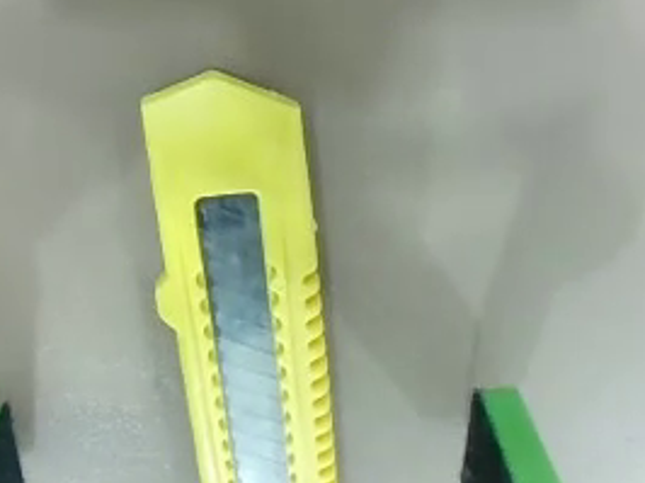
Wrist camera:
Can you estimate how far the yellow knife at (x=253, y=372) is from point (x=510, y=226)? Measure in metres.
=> Around 0.048 metres.
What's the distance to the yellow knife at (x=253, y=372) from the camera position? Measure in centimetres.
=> Around 14.2 centimetres.
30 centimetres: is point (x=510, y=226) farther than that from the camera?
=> No.
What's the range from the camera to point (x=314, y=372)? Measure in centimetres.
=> Around 14.3 centimetres.
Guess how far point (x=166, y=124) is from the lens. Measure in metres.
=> Around 0.120 metres.
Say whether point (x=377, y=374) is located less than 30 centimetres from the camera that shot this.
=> Yes.
